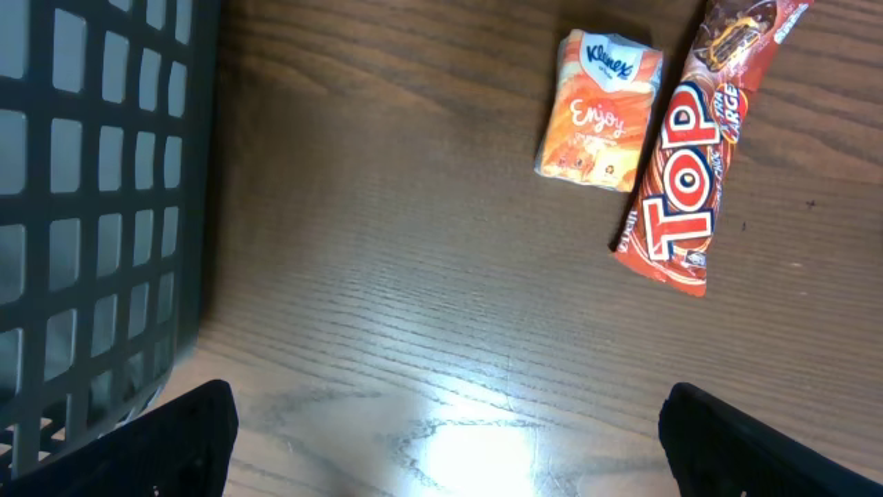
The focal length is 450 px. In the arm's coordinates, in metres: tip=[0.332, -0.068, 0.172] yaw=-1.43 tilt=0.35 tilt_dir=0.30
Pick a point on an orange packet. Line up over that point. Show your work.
Orange packet: at (609, 66)
Where the gripper would land: (461, 270)
Offset right in the picture ~ 0.073 m
Offset up in the picture ~ 0.111 m
Picture right, in the arm's axes = (cos(yaw), sin(yaw)) = (cos(-1.43), sin(-1.43)) = (0.140, -0.990)
Picture up, in the arm's axes = (-sin(yaw), cos(yaw)) = (0.990, 0.140)
Move = offset right * picture right + offset up * picture up = 0.073 * (0.140, -0.990) + 0.111 * (0.990, 0.140) = (0.120, -0.057) m
Goal = tip + move = (0.332, -0.068) + (0.120, -0.057) = (0.452, -0.125) m
Length of the move = sqrt(0.120**2 + (-0.057)**2) = 0.133 m
Lined up already (within 0.02 m)? 0.133 >= 0.02, so no
